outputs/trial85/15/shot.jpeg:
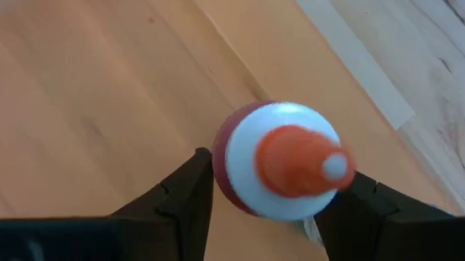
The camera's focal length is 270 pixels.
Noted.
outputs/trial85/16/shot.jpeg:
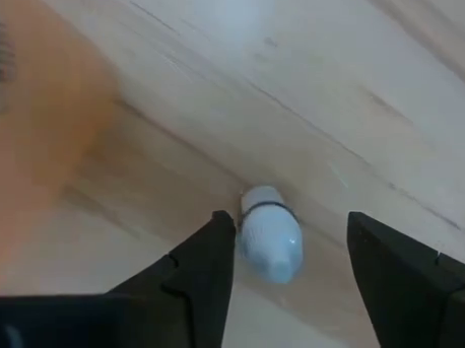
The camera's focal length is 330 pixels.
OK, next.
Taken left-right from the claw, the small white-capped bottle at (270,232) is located 0.008 metres to the left.
